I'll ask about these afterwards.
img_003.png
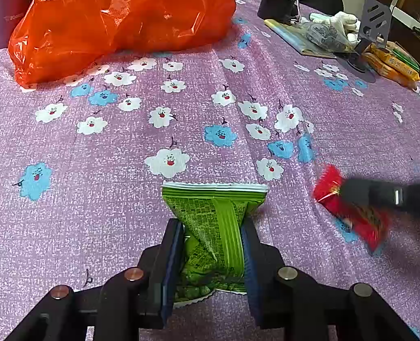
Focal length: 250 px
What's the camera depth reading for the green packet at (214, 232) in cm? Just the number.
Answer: 10.7
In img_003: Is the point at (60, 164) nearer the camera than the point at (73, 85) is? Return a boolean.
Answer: True
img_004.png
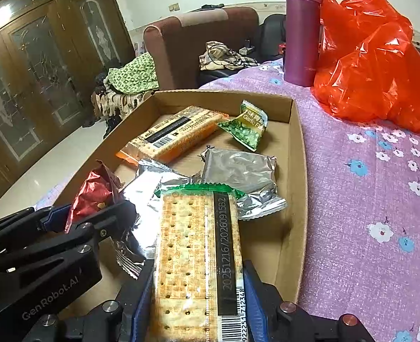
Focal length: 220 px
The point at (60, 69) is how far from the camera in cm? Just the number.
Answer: 212.5
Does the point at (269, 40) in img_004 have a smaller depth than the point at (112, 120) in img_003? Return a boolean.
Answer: False
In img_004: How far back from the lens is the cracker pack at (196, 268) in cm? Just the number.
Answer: 9.9
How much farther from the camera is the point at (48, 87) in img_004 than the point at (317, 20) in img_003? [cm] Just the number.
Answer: 171.3
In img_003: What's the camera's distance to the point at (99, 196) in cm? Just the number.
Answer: 13.4
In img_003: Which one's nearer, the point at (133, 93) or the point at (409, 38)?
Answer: point at (133, 93)
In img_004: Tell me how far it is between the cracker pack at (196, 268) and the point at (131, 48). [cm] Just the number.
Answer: 352.7
